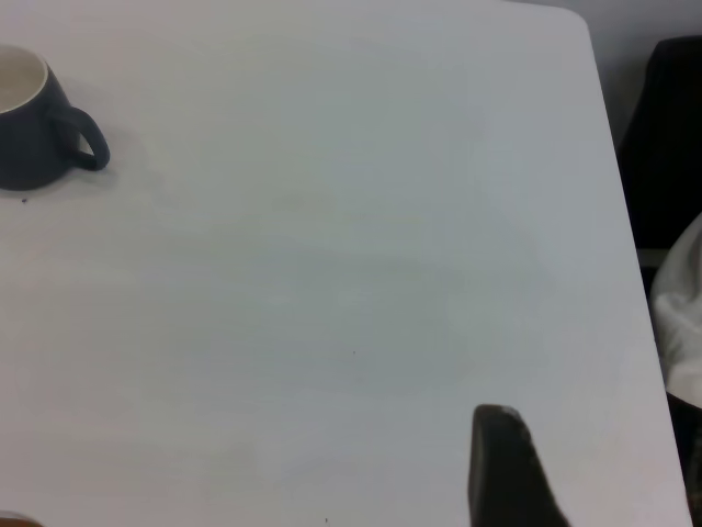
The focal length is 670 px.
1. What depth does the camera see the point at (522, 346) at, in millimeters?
533 millimeters
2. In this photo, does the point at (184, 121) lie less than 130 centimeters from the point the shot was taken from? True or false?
True
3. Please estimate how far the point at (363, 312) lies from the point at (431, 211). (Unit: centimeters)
12.2 centimeters
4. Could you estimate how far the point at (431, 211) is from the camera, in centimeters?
59.4 centimeters
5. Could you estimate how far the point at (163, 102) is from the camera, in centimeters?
63.1 centimeters
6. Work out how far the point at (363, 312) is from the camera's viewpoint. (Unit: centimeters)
53.5 centimeters
